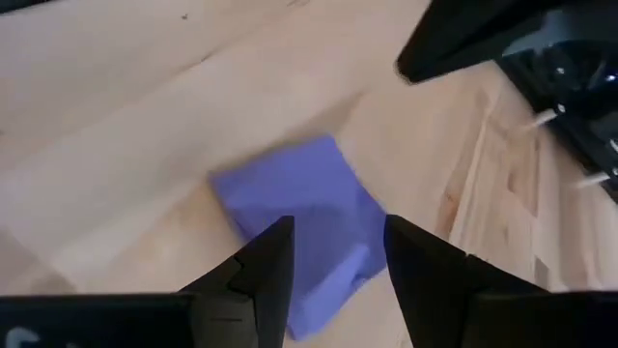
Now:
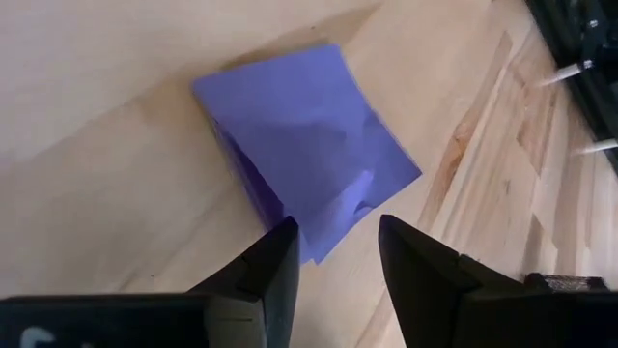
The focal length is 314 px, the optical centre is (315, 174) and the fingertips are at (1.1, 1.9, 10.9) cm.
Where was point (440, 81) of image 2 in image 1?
[425, 150]
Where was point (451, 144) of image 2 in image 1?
[444, 201]
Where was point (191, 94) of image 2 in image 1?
[211, 189]
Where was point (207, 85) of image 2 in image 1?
[224, 179]
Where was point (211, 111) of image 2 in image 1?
[227, 201]
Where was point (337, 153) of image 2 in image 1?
[333, 230]
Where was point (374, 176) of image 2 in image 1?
[368, 248]
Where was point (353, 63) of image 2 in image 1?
[346, 148]
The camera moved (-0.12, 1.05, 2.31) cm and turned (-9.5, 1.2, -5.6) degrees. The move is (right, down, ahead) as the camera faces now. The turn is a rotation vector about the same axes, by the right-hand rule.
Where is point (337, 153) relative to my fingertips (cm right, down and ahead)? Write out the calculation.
Match in image 1: (333, 230)
Lens distortion: small
Corrected for the turn = (333, 230) rotated by (9.5, -1.2, 5.6) degrees = (323, 179)
Disparity in y = 179 - 153 = 26 px
Pixels from centre = 179 - 174 = 5 px
Depth = (focal length × move down - pixels from centre × move ahead) / disparity = (314 × 1.05 - 5 × 2.31) / 26 = (329.7 - 11.55) / 26 = 318.15 / 26 = 12.2 cm
Right of the camera = (x - centre x) × depth / focal length = (337 - 315) × 12.2 / 314 = 0.9 cm
Down from the camera = (y - centre y) × depth / focal length = (153 - 174) × 12.2 / 314 = -0.8 cm
From the fingertips = (right, down, depth) - fingertips = (0.9, -0.8, 12.2) - (1.1, 1.9, 10.9) = (-0.2, -2.7, 1.3) cm
Between the fingers? no
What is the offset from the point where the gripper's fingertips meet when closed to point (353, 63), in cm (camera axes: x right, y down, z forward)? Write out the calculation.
Match in image 1: (346, 148)
Lens distortion: small
Corrected for the turn = (346, 148) rotated by (9.5, -1.2, 5.6) degrees = (345, 97)
Disparity in y = 97 - 63 = 34 px
Pixels from centre = 97 - 174 = -77 px
Depth = (focal length × move down - pixels from centre × move ahead) / disparity = (314 × 1.05 - (-77) × 2.31) / 34 = (329.7 - (-177.87)) / 34 = 507.57 / 34 = 14.9 cm
Right of the camera = (x - centre x) × depth / focal length = (353 - 315) × 14.9 / 314 = 1.8 cm
Down from the camera = (y - centre y) × depth / focal length = (63 - 174) × 14.9 / 314 = -5.3 cm
From the fingertips = (right, down, depth) - fingertips = (1.8, -5.3, 14.9) - (1.1, 1.9, 10.9) = (0.7, -7.2, 4.0) cm
Between the fingers? no
